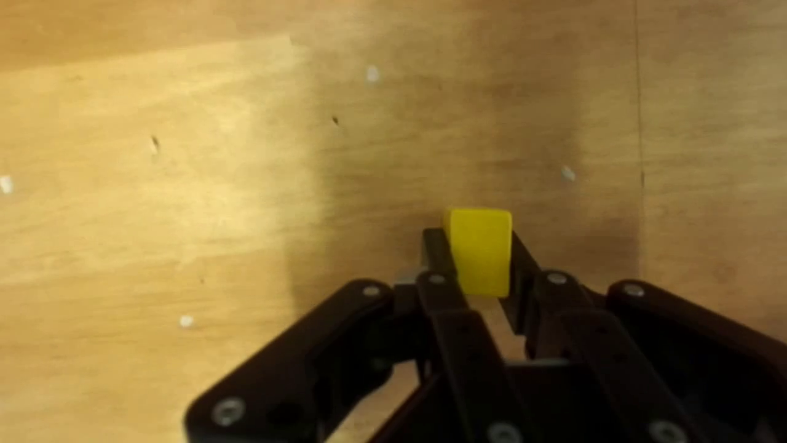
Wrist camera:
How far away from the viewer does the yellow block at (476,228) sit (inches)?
about 5.9 in
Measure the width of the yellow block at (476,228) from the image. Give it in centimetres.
about 1.9 cm
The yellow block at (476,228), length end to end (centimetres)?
about 2.8 cm
